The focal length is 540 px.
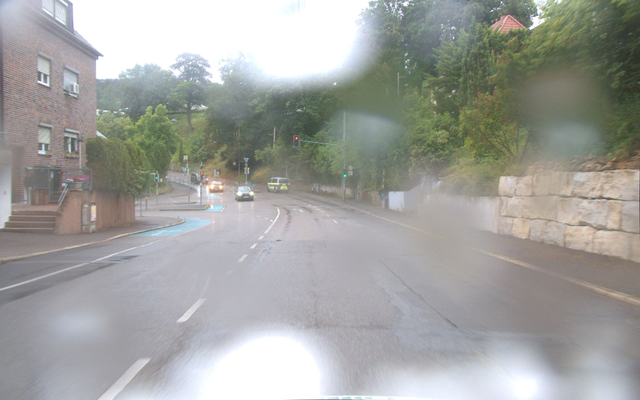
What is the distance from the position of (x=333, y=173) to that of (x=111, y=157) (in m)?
41.0

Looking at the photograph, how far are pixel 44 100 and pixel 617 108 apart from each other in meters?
22.0

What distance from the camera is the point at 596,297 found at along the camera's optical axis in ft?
27.7

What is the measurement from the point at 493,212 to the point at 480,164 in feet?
17.4

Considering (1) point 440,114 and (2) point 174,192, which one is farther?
(2) point 174,192

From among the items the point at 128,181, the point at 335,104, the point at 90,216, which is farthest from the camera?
the point at 335,104

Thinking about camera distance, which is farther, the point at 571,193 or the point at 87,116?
the point at 87,116

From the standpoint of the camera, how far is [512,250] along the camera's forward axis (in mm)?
14510

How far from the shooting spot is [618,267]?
436 inches

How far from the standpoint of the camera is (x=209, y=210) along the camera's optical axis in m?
44.9

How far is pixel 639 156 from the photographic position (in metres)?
13.1

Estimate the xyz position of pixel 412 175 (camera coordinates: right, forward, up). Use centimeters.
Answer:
(583, 3586, 134)

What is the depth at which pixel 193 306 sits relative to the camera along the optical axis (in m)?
7.45

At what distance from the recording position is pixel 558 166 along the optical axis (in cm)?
1693

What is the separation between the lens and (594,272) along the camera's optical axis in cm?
1053

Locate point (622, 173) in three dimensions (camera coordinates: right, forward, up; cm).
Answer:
(707, 1282, 53)

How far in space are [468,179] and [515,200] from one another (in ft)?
19.8

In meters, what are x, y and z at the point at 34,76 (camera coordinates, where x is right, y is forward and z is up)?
(-12.09, 22.37, 4.75)

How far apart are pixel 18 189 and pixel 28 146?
1.71m

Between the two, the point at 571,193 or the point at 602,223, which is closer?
the point at 602,223

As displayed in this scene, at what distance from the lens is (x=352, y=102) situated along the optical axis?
7375 cm

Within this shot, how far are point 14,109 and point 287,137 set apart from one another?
2296 inches

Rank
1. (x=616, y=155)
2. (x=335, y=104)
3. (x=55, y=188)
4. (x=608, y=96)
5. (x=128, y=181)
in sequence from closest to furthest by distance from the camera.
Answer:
(x=616, y=155) → (x=608, y=96) → (x=55, y=188) → (x=128, y=181) → (x=335, y=104)
